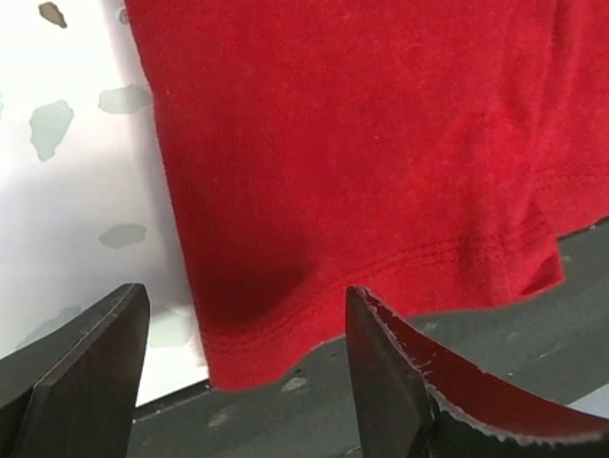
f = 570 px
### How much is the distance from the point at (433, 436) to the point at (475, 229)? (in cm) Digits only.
11.6

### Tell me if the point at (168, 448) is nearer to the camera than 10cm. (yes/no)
no

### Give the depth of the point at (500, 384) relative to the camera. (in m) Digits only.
0.088

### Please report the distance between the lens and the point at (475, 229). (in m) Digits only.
0.180

